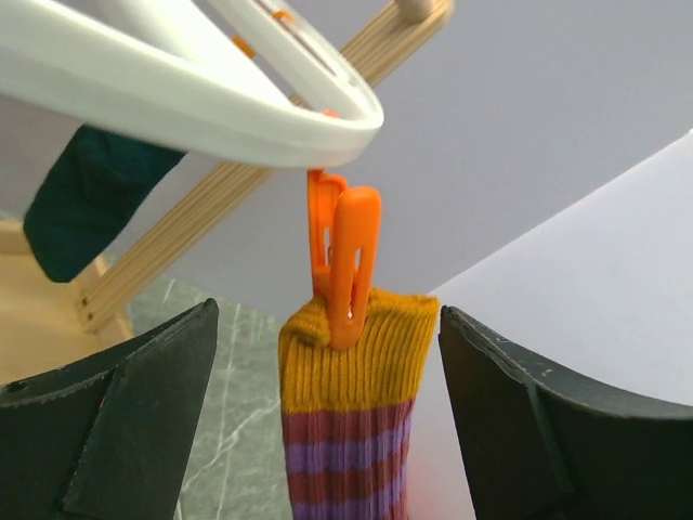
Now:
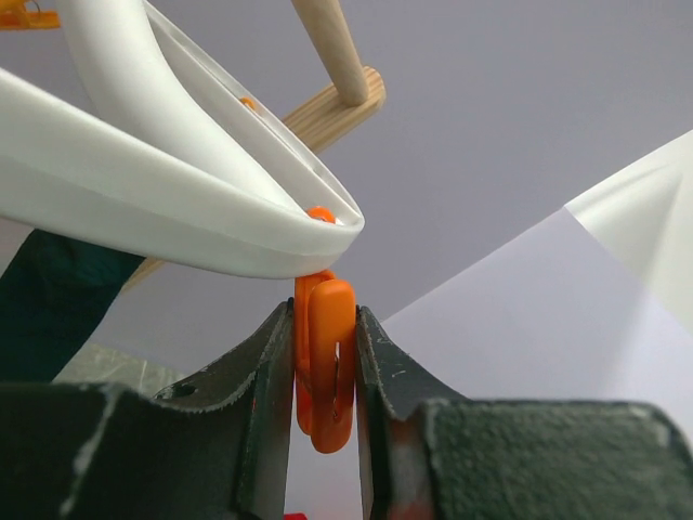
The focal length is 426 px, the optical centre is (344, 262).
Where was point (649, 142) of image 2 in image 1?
out of view
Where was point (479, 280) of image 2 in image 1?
[577, 221]
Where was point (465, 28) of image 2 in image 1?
out of view
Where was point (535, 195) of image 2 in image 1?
[650, 120]
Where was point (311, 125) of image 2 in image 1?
[372, 49]
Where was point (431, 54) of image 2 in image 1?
out of view
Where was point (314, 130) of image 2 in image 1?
[375, 55]
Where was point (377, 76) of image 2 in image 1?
out of view
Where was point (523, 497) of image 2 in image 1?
on the gripper
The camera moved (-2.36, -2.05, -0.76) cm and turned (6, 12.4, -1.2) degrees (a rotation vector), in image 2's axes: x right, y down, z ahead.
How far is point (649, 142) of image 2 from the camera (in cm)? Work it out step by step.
Same point in image 1: out of view, so can't triangulate
Depth by eye ≈ 91.4 cm
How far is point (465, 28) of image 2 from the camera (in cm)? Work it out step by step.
Same point in image 1: out of view, so can't triangulate
Depth by eye ≈ 56.0 cm
